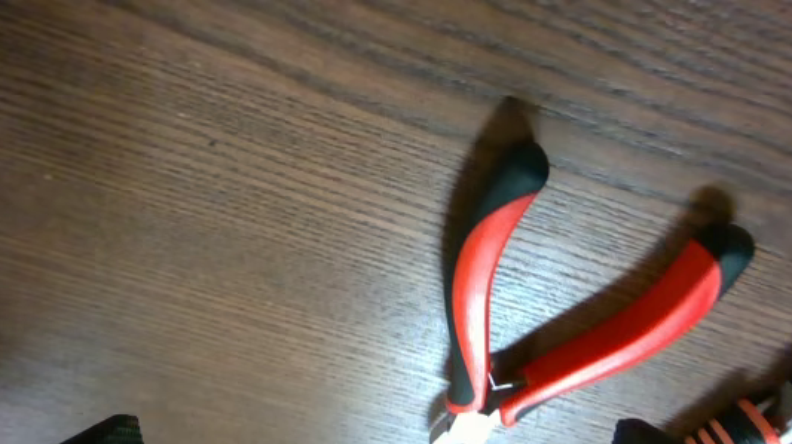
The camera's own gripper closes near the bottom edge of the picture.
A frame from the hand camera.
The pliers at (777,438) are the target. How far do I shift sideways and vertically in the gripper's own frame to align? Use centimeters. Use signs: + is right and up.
[11.8, -3.3]
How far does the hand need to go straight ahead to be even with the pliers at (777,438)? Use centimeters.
3.6
